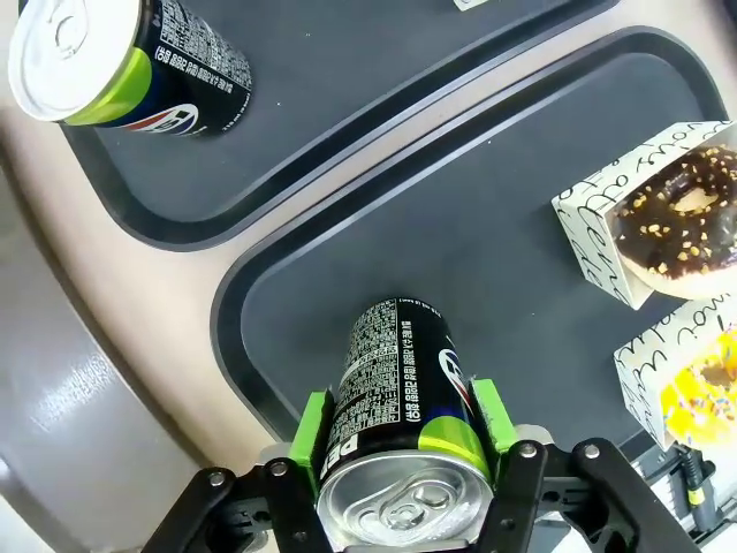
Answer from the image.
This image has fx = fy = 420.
The can at (397, 398) is how far from the spot at (270, 316) in centimetres? Answer in JSON. -> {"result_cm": 10.8}
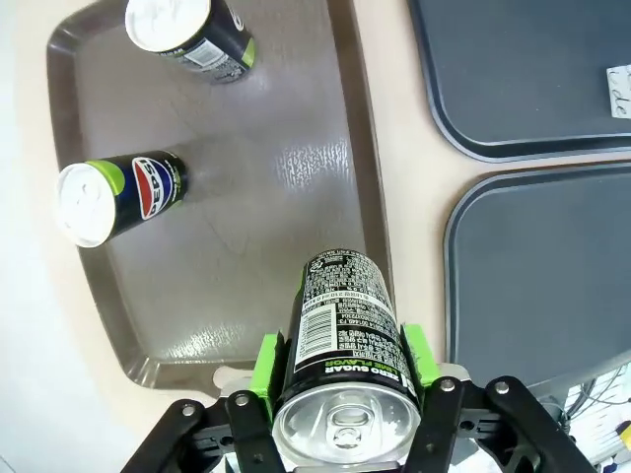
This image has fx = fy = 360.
The spot at (193, 304) is how far from the brown tray at (277, 197) in centimetres? Answer in JSON. -> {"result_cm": 12.4}
